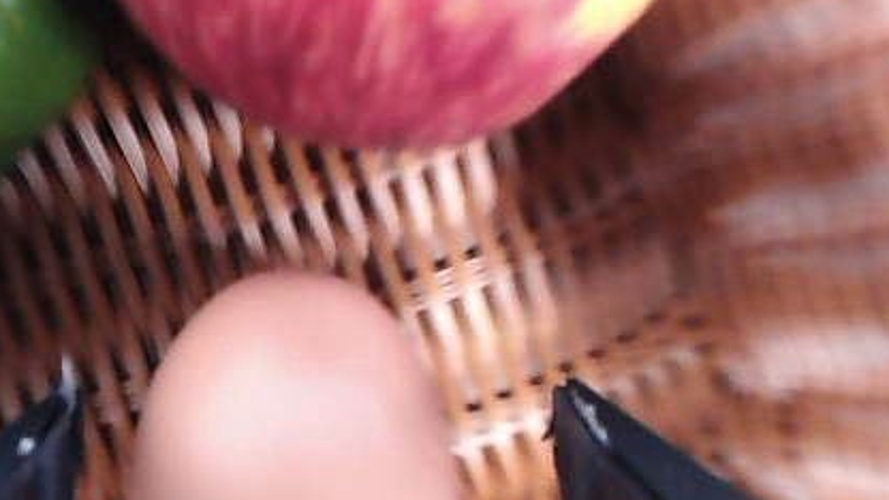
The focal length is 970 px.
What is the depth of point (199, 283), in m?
0.152
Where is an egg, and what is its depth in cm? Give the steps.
Location: (293, 479)
Opposite edges: (131, 483), (456, 483)
Apparent span = 456 - 131 = 325 px
Real span: about 4.1 cm
Distance from the camera = focal length * real span / apparent span = 970 * 4.1 / 325 = 12.2 cm
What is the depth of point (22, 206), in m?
0.153
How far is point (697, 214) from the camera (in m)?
0.143
